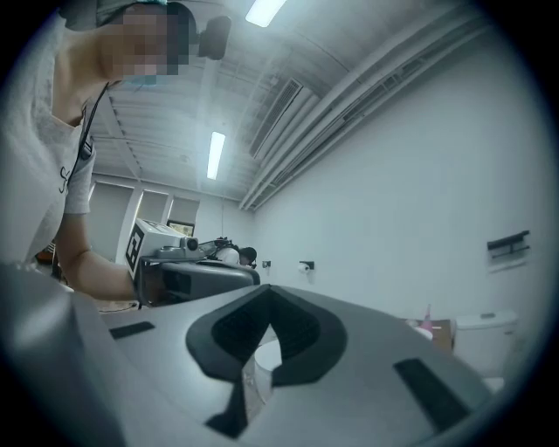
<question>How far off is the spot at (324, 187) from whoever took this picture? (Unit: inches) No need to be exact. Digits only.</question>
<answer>61</answer>
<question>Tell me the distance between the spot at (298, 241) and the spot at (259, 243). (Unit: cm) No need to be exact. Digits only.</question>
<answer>139</answer>
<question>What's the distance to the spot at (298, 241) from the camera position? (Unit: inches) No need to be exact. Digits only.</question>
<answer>74</answer>
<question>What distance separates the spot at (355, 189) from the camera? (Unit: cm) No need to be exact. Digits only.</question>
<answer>118</answer>
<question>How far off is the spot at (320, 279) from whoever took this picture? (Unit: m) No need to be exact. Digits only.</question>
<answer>1.43</answer>
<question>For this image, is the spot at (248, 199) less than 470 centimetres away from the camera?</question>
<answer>Yes</answer>
